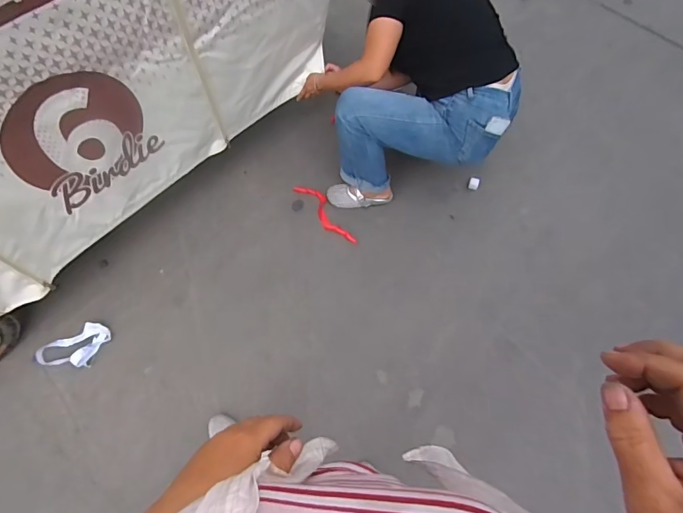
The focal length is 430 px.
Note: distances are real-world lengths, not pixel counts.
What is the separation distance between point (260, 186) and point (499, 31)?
965 millimetres

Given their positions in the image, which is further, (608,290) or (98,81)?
(608,290)

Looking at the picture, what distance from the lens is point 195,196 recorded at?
1648 millimetres

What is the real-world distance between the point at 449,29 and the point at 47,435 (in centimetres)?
183.8

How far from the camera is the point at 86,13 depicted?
86.8 centimetres

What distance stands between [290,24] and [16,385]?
1.471 metres

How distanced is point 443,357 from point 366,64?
3.199 feet

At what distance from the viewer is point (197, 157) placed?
139.5 cm

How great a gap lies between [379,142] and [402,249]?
1.378 feet

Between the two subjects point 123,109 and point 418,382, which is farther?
point 418,382

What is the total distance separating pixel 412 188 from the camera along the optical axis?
5.366 ft

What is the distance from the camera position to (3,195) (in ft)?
3.289

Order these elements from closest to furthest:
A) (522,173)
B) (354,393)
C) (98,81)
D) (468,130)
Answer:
(98,81) → (468,130) → (354,393) → (522,173)

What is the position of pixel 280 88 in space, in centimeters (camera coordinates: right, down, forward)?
(-21.7, -60.0, 149.9)

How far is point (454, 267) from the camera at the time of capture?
156.8 cm

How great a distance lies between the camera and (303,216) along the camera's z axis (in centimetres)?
162.3

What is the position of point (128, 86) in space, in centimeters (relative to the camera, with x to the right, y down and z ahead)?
(-54.7, -43.9, 105.9)

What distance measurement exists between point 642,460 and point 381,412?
1.208 metres

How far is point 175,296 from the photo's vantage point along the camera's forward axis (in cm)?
150.9

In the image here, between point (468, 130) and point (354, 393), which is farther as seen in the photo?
point (354, 393)

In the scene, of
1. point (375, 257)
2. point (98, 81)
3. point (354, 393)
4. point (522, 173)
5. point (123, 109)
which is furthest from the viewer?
point (522, 173)

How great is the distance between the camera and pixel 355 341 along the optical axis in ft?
4.845

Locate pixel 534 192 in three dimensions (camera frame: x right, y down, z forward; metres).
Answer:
(0.746, -0.255, 1.730)
